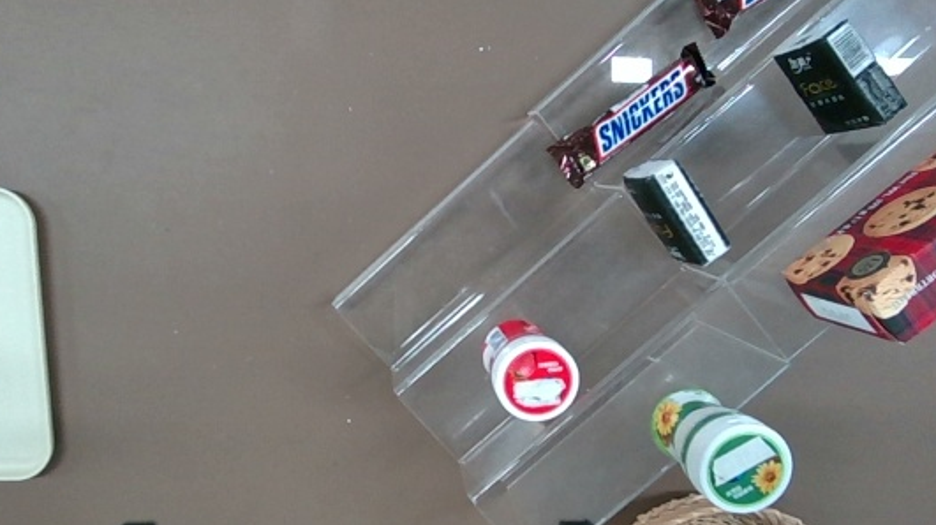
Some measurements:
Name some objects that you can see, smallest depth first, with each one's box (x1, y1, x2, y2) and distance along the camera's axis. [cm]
- chocolate bar: [624, 160, 730, 266], 42.9 cm
- chocolate bar: [546, 42, 716, 187], 51.6 cm

